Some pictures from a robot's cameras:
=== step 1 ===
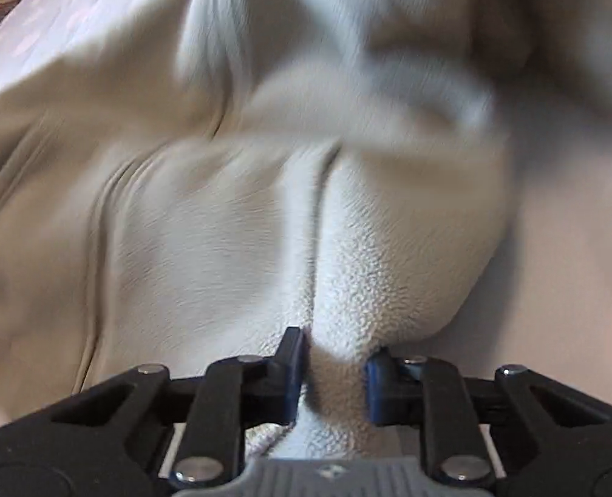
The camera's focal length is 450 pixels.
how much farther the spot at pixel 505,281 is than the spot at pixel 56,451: 19.9cm
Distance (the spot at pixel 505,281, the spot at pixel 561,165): 10.7cm
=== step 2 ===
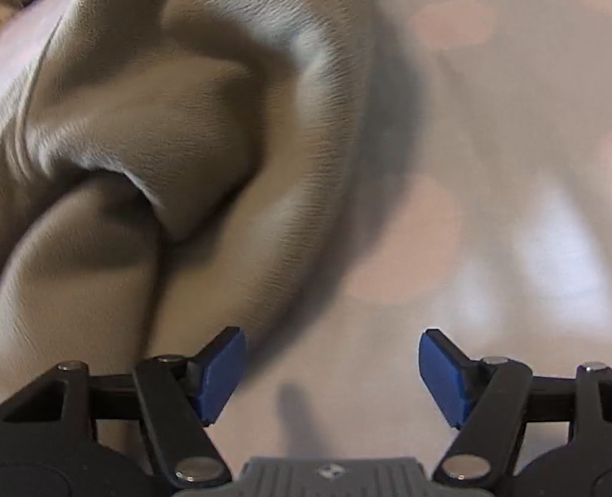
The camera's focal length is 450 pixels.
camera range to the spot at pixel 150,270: 21.3cm
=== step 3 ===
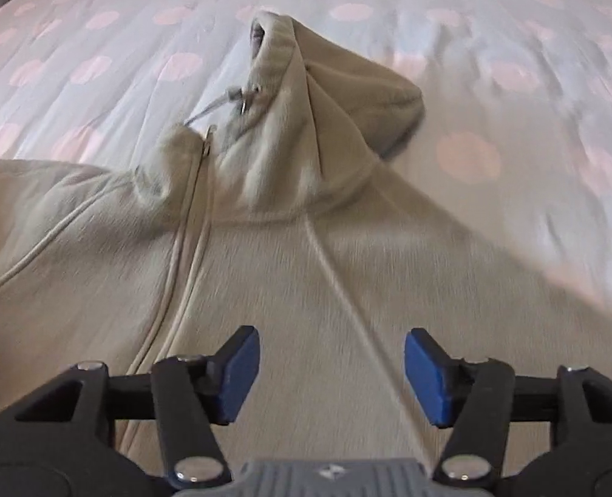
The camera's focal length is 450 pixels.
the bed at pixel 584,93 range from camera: 50.6cm
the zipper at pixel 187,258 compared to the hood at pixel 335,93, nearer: the zipper
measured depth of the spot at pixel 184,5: 71.4cm
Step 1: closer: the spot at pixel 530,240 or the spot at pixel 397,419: the spot at pixel 397,419
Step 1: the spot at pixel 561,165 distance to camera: 29.0cm
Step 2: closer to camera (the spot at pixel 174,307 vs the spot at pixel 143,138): the spot at pixel 143,138
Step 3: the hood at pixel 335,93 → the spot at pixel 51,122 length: 40.0cm
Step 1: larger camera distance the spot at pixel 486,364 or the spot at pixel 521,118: the spot at pixel 521,118
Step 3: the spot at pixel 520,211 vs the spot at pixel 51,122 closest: the spot at pixel 520,211
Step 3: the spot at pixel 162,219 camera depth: 36.1cm
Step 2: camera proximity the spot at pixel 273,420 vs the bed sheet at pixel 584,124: the spot at pixel 273,420
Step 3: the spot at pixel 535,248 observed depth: 37.4cm
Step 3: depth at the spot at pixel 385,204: 38.4cm
